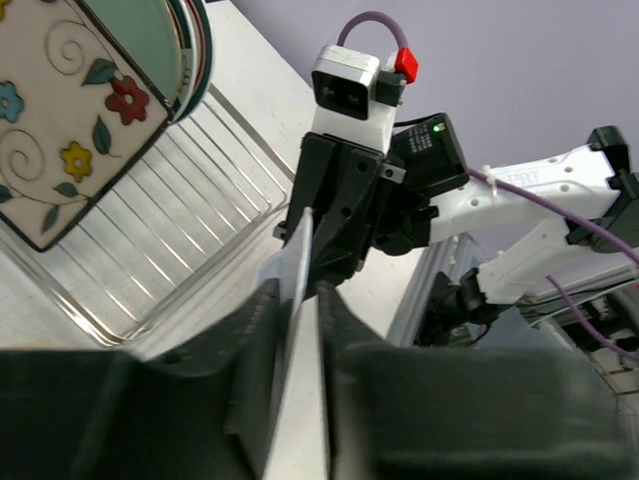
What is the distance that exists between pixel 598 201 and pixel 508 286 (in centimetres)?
24.1

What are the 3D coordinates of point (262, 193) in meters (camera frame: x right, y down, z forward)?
(-0.091, -0.074, 0.632)

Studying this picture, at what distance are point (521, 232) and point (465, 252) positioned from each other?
5.38 inches

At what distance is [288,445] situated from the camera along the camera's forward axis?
1.548 ft

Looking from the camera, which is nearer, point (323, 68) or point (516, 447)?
point (516, 447)

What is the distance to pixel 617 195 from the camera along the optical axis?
0.376 m

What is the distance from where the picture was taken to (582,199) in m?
0.383

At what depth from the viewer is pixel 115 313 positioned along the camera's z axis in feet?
1.384

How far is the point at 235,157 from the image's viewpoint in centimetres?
63.3

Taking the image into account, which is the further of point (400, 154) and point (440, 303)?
point (440, 303)

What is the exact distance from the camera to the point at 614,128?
403 millimetres

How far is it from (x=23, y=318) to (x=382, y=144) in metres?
0.371

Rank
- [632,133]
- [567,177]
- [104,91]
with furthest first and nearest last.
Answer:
1. [632,133]
2. [567,177]
3. [104,91]

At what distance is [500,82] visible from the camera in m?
0.752

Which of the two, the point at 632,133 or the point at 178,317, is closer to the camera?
the point at 178,317

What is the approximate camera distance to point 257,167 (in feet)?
2.141

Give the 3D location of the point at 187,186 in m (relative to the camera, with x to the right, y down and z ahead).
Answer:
(-0.186, -0.075, 0.551)

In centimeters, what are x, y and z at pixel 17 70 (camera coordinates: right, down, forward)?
(-25.6, -14.3, 32.6)

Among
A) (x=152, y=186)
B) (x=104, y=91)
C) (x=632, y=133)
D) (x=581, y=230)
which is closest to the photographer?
(x=104, y=91)

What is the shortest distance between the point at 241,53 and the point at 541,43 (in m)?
0.547

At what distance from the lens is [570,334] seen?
108.1 cm

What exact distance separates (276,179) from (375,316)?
58.3 cm

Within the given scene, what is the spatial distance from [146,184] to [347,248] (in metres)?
0.343
